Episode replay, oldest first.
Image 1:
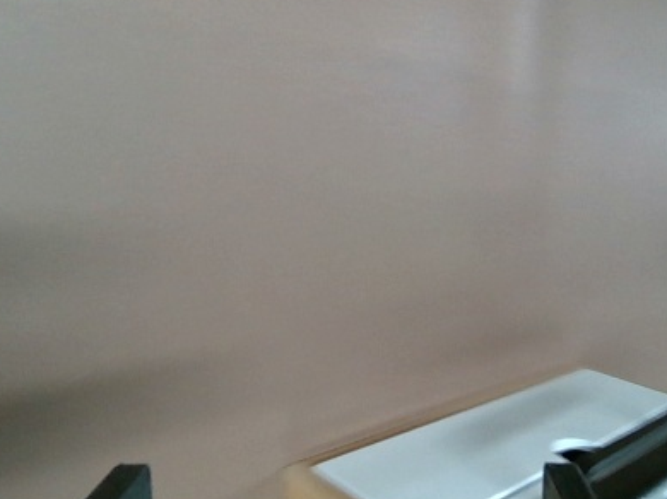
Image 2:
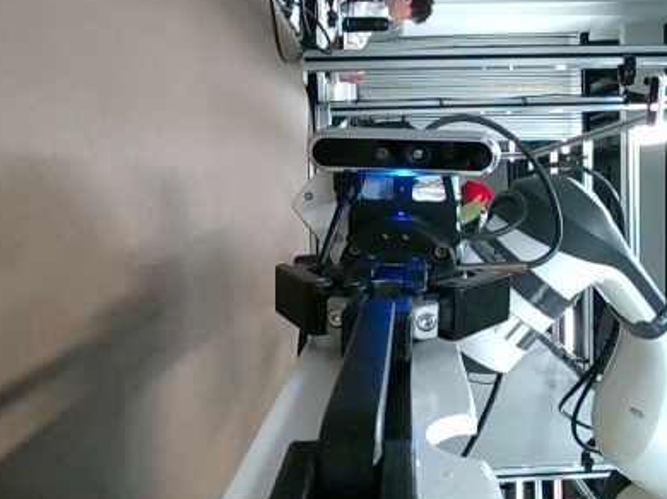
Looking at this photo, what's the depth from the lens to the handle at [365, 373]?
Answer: Its depth is about 16.9 cm.
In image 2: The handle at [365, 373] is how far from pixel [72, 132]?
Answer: Around 25.3 cm.
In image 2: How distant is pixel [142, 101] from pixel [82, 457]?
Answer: My estimate is 23.0 cm.
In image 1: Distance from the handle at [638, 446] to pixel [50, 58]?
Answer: ~40.5 cm
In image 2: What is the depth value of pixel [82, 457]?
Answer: Approximately 37.0 cm.
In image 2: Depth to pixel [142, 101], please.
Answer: About 45.8 cm from the camera.
